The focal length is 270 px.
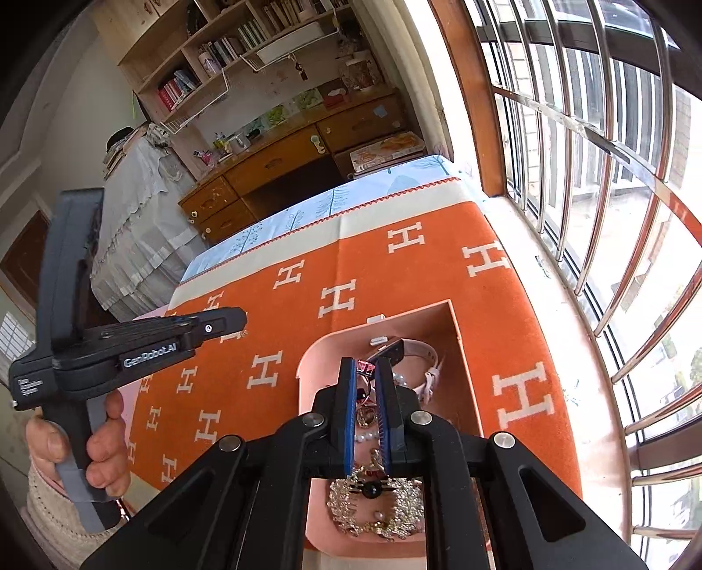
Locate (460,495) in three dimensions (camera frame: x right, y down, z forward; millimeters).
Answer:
(21, 42, 44)

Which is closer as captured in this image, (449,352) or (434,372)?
(434,372)

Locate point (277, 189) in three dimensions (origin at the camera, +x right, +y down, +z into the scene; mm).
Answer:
(-422, -557, 1199)

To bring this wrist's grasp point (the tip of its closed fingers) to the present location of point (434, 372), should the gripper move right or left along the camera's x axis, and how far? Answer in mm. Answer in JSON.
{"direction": "right", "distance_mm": 51}

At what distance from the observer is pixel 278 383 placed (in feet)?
0.901

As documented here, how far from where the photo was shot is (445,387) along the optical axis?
199 millimetres

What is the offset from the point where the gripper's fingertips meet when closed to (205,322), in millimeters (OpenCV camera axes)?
(-99, -23, 17)

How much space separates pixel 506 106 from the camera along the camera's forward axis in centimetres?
55.2

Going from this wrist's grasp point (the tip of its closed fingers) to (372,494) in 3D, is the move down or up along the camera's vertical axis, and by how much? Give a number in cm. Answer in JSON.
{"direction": "down", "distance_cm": 10.8}

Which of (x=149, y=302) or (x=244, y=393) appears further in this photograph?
(x=149, y=302)

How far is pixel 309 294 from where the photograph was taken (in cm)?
33.9

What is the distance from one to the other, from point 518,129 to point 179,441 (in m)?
1.009

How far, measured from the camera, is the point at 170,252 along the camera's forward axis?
48.75 inches

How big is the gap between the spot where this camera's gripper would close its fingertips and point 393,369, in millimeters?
109

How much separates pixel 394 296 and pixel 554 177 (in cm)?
91.5

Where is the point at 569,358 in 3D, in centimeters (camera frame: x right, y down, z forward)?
(45.4, 12.6, 45.4)

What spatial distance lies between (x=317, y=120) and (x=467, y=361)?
3.462 feet

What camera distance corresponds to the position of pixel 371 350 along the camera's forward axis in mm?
238

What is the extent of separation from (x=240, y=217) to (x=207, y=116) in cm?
80.9

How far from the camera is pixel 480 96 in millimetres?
557

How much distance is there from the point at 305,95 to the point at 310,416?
1674 millimetres

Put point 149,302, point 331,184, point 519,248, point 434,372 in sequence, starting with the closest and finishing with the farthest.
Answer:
point 434,372 → point 519,248 → point 331,184 → point 149,302

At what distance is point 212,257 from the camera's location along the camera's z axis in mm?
568

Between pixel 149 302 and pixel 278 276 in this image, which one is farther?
pixel 149 302

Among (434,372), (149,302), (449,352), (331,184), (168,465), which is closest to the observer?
(434,372)

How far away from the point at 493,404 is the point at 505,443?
14.2cm

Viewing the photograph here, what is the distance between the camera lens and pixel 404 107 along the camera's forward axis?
0.838 metres
